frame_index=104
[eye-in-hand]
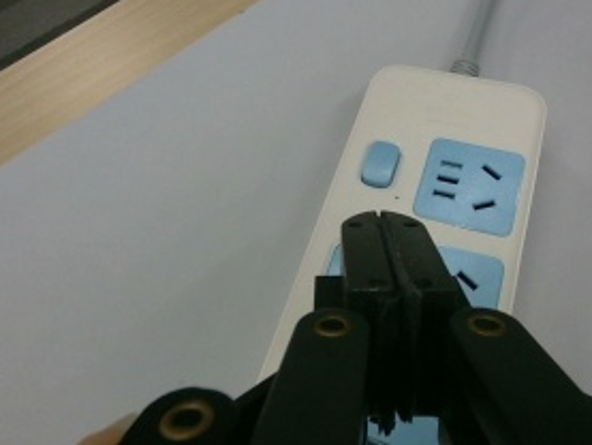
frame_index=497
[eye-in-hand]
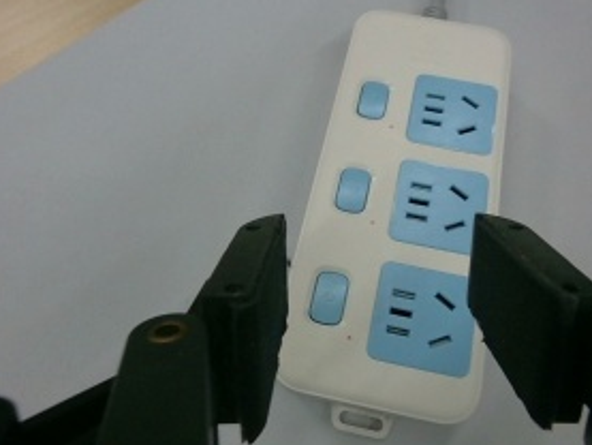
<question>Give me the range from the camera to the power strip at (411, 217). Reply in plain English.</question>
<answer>Looks like 0.169 m.</answer>
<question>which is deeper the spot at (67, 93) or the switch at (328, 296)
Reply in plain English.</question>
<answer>The spot at (67, 93) is deeper.</answer>
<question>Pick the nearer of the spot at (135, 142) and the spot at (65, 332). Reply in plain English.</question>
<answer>The spot at (65, 332) is in front.</answer>
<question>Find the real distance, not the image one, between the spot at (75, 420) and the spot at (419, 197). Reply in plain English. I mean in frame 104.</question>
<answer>I get 0.156 m.</answer>
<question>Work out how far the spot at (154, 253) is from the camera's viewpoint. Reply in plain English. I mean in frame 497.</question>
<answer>I'd estimate 0.207 m.</answer>
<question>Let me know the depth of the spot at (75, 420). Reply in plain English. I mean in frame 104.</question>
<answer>Maybe 0.188 m.</answer>
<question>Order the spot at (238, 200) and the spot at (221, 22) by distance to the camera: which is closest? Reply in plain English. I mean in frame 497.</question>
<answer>Closer: the spot at (238, 200)</answer>
